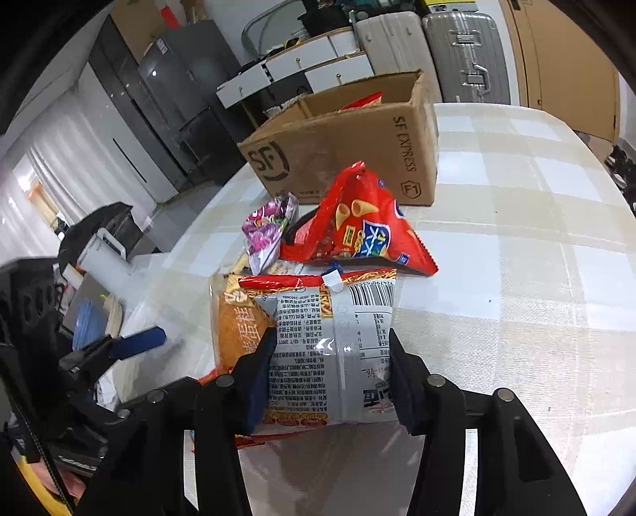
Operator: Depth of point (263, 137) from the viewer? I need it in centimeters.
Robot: 21.8 cm.
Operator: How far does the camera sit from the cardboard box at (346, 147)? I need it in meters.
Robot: 0.194 m.
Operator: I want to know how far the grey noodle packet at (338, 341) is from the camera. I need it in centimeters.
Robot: 9.3 cm.
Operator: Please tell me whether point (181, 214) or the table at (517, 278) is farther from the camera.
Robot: Point (181, 214).
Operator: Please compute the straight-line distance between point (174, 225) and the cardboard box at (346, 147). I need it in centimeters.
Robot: 253.2 cm.
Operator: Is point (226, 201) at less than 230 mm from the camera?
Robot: Nope.
